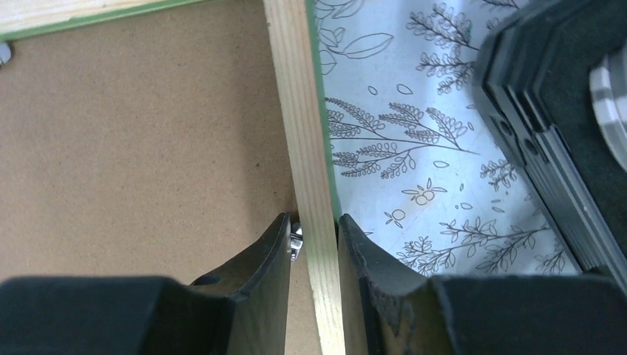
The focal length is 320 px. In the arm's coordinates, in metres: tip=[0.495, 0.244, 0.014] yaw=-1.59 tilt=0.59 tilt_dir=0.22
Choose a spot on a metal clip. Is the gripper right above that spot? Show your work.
Metal clip: at (299, 233)
Spot straight below the gripper: (314, 220)
Gap right in the picture ≈ -0.007 m
Gap up in the picture ≈ -0.006 m
Picture right, in the arm's axes = (cos(yaw), sin(yaw)) = (cos(-1.59), sin(-1.59)) = (-0.019, -1.000)
Picture up, in the arm's axes = (-sin(yaw), cos(yaw)) = (1.000, -0.019)
Move = gap right * picture right + gap up * picture up = -0.007 * (-0.019, -1.000) + (-0.006) * (1.000, -0.019) = (-0.006, 0.007) m
Goal = tip + move = (0.495, 0.244) + (-0.006, 0.007) = (0.489, 0.251) m
Distance to move = sqrt((-0.006)^2 + 0.007^2) = 0.009 m
Lined up (within 0.02 m)? 0.009 < 0.02, so yes
